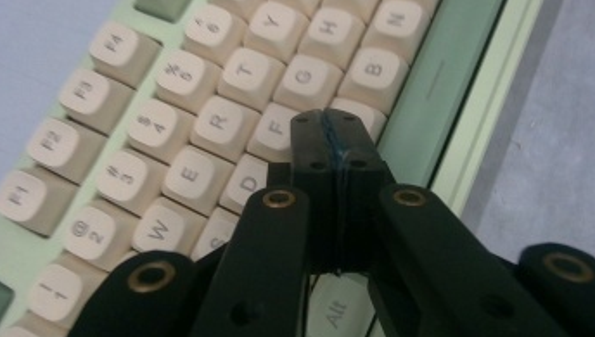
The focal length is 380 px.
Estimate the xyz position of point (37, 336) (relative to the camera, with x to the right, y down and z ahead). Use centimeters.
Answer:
(-7.3, 4.7, 10.6)

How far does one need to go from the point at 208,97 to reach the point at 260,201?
0.196 ft

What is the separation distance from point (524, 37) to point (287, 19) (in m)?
0.076

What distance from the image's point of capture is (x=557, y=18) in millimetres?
136

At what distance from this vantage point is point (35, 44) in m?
0.188

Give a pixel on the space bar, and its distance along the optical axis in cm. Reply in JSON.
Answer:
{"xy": [438, 80], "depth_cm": 10.9}

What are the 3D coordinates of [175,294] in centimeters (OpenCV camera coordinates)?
(-1.9, 1.9, 5.8)

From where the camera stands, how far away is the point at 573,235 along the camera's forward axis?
0.116 metres

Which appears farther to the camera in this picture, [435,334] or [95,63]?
[95,63]

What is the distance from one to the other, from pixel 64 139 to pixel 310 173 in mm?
87

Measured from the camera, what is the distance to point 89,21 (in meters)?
0.185

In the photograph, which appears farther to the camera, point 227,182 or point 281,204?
point 227,182

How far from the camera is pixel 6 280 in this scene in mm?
120

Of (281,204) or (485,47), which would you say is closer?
(281,204)

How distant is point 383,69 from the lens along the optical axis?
0.113 m

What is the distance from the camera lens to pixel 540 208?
0.394 ft

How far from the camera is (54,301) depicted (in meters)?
0.108

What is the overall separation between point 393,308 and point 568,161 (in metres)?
0.090
